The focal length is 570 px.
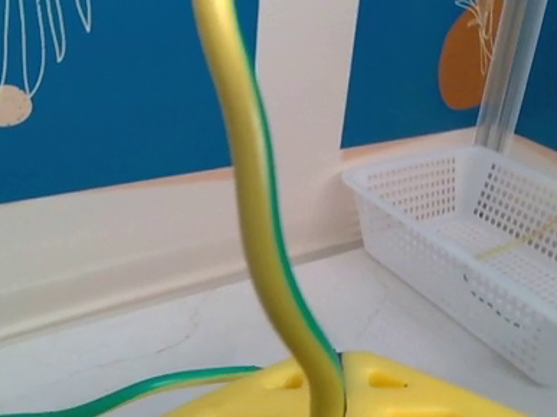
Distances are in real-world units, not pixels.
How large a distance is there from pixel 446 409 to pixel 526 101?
785 millimetres

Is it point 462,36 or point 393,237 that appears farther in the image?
point 462,36

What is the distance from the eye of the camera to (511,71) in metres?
0.75

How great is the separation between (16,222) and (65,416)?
0.17 metres

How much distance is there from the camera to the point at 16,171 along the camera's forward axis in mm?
503

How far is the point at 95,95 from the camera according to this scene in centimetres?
50.7

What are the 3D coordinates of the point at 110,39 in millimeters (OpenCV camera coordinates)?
(-144, -145, 490)

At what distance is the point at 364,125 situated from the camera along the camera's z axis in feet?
2.25

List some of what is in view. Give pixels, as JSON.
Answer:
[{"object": "yellow-green cable", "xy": [246, 157]}]

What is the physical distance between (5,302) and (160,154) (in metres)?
0.20

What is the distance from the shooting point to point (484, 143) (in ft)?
2.63

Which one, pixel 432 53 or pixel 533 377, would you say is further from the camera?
pixel 432 53

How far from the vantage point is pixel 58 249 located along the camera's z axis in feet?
1.82

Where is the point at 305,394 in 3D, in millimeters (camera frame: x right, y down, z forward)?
(4, 25, 77)

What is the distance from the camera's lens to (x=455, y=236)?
2.470ft

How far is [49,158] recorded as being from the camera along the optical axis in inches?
20.17

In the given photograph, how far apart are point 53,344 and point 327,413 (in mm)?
532

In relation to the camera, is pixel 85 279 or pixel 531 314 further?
pixel 85 279
